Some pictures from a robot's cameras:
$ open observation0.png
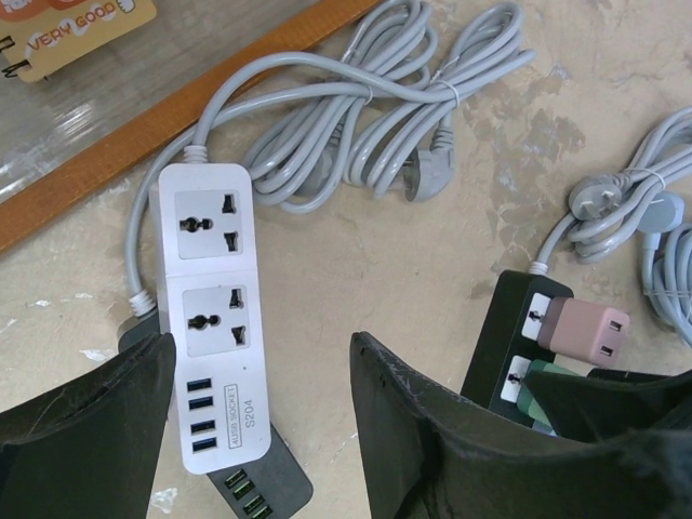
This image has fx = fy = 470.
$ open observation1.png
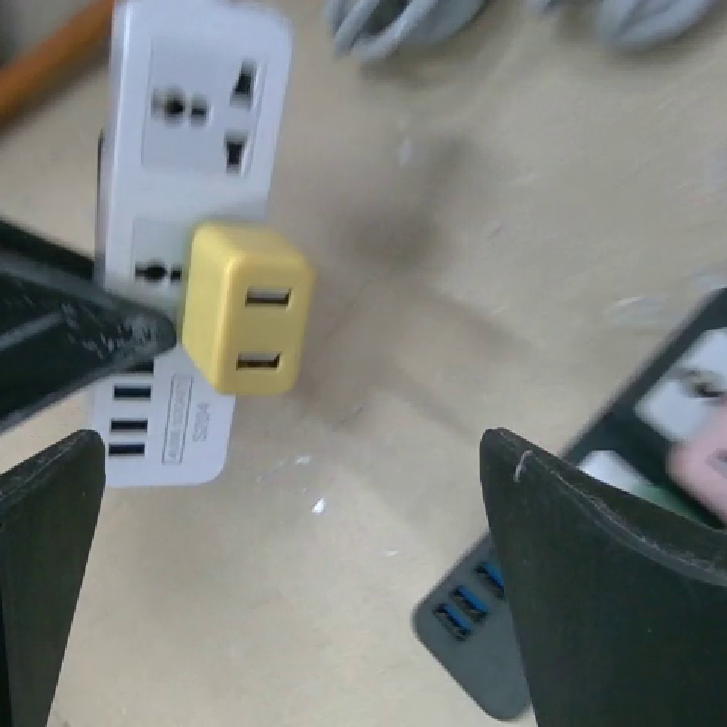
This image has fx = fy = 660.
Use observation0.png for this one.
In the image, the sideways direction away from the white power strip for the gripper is right.
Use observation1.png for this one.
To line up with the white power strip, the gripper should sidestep left.
